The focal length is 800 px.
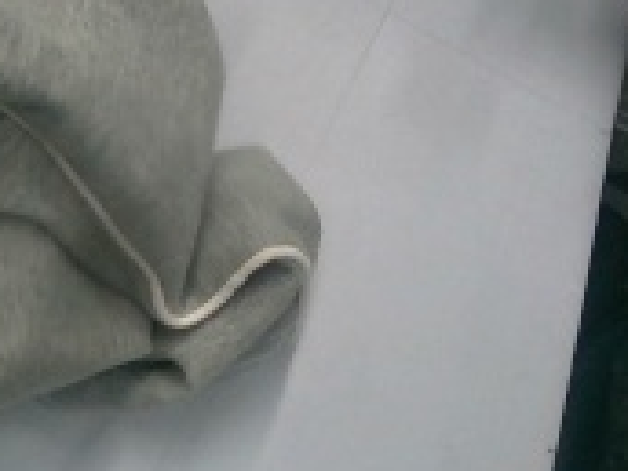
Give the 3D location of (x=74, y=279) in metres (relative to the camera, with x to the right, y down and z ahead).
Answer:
(-0.054, 0.010, 0.175)

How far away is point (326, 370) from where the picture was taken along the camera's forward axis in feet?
0.818

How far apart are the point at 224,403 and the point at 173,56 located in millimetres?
102

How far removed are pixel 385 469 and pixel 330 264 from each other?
0.221 feet

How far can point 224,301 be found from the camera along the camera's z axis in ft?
0.650

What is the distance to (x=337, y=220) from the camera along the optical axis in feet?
0.921

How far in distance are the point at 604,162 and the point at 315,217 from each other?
170 millimetres

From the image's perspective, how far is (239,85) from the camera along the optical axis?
296 mm

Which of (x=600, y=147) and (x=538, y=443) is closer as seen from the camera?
(x=538, y=443)

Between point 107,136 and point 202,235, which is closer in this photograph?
point 107,136

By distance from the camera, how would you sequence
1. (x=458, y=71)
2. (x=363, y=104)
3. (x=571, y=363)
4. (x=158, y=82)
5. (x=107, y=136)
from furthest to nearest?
(x=458, y=71) → (x=363, y=104) → (x=571, y=363) → (x=158, y=82) → (x=107, y=136)

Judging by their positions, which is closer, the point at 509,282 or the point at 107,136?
the point at 107,136

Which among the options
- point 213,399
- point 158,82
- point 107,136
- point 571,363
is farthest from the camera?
point 571,363

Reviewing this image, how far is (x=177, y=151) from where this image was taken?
177 millimetres

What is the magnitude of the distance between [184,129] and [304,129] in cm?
11.7

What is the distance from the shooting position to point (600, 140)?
0.354 meters

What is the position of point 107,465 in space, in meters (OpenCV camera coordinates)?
(-0.056, 0.062, 0.210)

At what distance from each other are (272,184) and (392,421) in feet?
0.276

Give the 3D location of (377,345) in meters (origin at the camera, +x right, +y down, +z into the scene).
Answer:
(0.019, 0.035, 0.262)

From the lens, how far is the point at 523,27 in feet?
1.236

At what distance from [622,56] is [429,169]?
14.2cm

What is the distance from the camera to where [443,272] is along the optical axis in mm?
287

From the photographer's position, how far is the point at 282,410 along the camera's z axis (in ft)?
0.779
